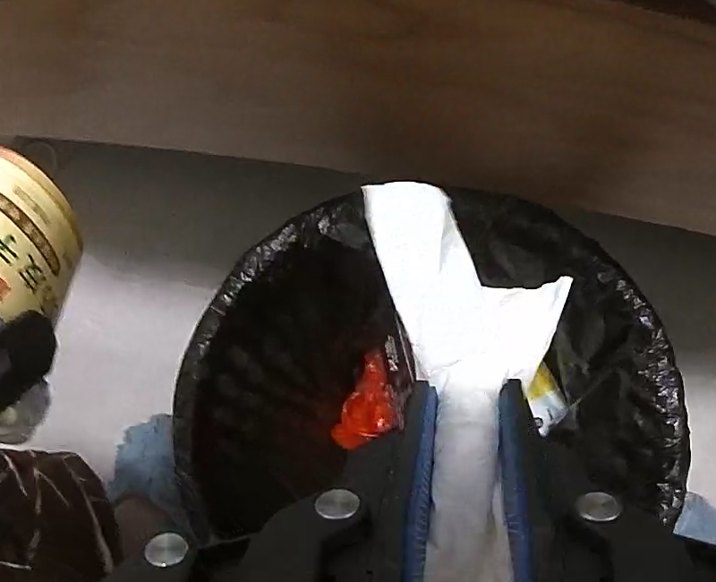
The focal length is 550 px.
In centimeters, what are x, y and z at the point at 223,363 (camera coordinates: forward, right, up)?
(32.0, -8.1, -4.3)

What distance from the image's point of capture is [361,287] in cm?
35.6

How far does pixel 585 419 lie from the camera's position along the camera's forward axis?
0.33 m

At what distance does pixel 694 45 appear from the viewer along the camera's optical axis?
0.13 metres

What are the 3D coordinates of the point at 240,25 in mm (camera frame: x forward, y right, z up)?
(189, -48, 98)

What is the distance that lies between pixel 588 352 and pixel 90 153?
65.7 centimetres

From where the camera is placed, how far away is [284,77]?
223 millimetres

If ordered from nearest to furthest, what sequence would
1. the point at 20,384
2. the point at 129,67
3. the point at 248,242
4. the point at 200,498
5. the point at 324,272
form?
the point at 20,384
the point at 129,67
the point at 200,498
the point at 324,272
the point at 248,242

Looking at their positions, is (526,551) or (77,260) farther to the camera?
(77,260)

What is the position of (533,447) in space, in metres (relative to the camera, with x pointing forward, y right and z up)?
(0.092, 0.030, -0.028)

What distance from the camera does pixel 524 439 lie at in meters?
0.10

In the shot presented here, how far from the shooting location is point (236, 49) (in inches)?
8.16

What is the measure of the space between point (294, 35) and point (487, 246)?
0.17 meters

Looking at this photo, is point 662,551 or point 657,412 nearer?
point 662,551

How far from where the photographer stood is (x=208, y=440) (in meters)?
0.31

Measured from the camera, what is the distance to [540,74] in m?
0.17

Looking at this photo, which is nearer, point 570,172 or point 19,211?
point 19,211

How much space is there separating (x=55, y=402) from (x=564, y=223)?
24.62 inches

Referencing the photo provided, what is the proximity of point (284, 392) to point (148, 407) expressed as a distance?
0.897ft

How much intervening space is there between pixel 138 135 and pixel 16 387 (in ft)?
0.81

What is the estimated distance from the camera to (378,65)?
0.649ft

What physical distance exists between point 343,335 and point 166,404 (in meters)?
0.28

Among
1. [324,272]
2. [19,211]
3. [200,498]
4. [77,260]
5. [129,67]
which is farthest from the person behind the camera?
[324,272]
